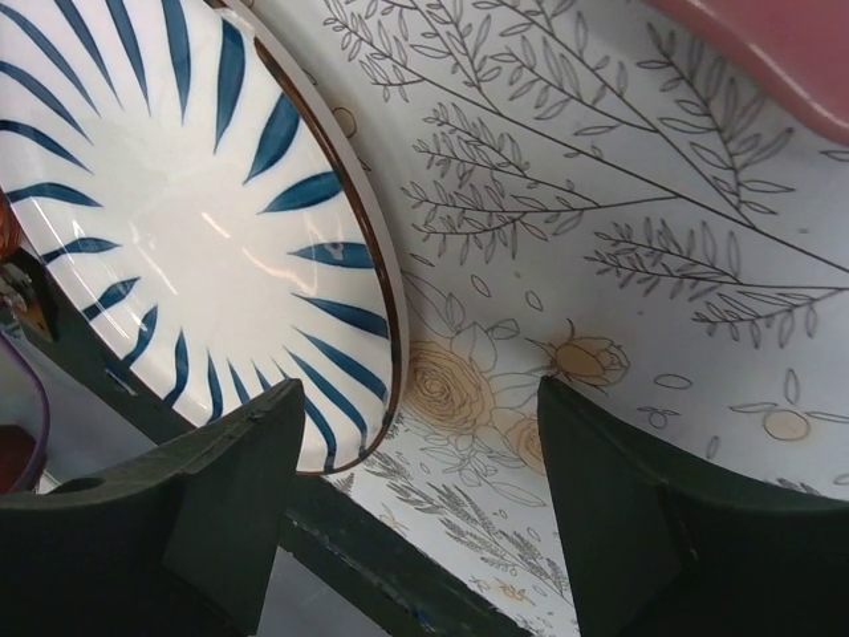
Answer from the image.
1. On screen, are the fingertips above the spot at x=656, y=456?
Yes.
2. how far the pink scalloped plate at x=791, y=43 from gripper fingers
11.1 centimetres.
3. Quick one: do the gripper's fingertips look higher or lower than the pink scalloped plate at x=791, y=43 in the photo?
Lower.
